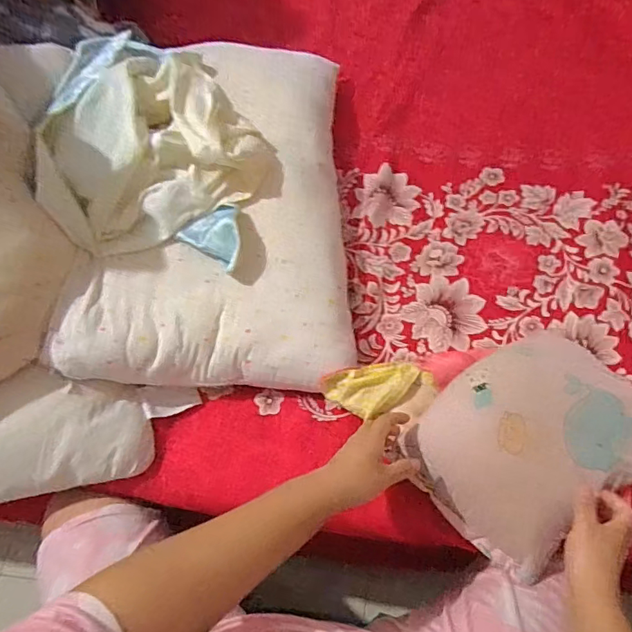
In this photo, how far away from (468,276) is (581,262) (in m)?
0.177

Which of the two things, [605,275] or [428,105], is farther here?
[428,105]

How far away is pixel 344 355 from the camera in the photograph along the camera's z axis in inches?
25.77

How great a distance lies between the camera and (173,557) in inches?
15.08

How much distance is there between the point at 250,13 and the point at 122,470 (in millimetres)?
944

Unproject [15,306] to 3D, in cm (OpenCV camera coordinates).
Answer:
(-34.4, -0.7, 59.1)

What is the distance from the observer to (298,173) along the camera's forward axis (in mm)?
743

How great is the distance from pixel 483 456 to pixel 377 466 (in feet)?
0.451

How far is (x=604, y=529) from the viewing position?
0.459 metres

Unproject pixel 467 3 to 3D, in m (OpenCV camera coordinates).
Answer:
(0.325, -0.657, 1.095)

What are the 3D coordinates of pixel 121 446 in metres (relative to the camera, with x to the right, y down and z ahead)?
(-0.251, 0.171, 0.635)

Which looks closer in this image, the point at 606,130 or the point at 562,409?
the point at 562,409

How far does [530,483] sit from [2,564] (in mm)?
1158

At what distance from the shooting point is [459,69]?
101.2 cm

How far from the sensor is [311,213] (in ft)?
2.342

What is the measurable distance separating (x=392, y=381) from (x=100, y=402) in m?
0.375

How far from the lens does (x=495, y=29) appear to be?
3.445 feet

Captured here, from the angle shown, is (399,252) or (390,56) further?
(390,56)

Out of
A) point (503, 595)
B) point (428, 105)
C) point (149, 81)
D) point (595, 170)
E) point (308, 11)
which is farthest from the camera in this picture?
point (308, 11)

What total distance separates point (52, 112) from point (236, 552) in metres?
0.584

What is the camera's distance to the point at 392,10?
109.9 cm

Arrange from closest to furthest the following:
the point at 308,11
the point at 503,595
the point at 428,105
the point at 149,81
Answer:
the point at 503,595
the point at 149,81
the point at 428,105
the point at 308,11

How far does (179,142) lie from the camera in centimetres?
69.5
